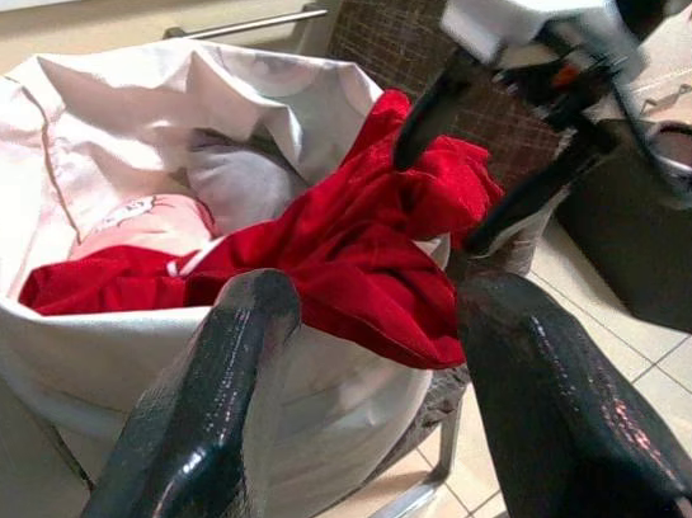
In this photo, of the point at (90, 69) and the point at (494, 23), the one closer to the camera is the point at (494, 23).
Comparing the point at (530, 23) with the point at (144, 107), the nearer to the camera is the point at (530, 23).
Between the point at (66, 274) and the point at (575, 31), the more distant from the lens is the point at (66, 274).
